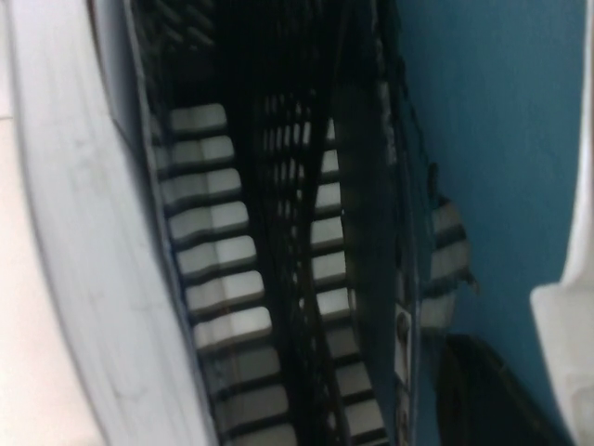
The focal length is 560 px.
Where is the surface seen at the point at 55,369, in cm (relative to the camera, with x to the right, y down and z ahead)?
(-15.1, 8.8, 35.9)

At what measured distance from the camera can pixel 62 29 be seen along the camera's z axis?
120 mm

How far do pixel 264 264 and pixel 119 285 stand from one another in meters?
0.258

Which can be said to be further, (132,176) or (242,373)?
(242,373)

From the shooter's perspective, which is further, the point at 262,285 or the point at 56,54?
the point at 262,285

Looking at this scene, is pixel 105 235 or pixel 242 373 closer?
pixel 105 235

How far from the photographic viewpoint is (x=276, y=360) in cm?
35.3

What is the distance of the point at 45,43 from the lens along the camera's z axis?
0.119 meters

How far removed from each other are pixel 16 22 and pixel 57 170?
3.4 centimetres

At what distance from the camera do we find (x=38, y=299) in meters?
0.369

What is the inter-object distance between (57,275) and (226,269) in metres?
0.257

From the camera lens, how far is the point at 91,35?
0.122 m

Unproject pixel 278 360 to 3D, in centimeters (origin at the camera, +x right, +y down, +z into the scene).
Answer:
(-0.9, 8.2, 35.3)

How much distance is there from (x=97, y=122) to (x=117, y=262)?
30mm

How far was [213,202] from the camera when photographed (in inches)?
14.65

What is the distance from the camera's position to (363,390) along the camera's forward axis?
1.198 feet

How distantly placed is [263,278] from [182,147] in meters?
0.102

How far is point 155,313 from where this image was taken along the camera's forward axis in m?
0.109

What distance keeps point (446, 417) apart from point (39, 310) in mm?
325

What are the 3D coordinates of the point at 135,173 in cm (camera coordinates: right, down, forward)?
(-3.3, -1.2, 11.8)

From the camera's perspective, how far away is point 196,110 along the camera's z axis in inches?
14.82
